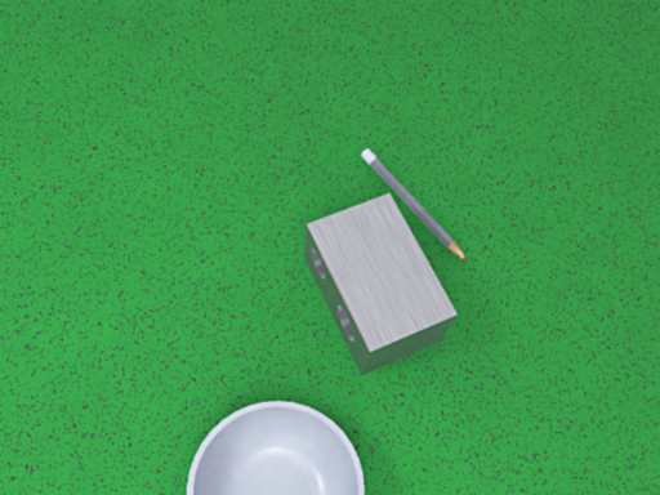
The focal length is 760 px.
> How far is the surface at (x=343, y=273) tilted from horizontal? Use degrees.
0
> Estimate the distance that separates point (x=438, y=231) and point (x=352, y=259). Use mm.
78
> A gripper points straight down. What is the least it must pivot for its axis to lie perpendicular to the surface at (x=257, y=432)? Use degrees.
50
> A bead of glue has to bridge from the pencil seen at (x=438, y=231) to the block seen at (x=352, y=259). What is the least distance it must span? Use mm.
22
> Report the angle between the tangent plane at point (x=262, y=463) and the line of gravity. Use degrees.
90
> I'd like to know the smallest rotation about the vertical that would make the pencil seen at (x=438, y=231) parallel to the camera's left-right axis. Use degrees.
51
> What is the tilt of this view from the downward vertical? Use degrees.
26
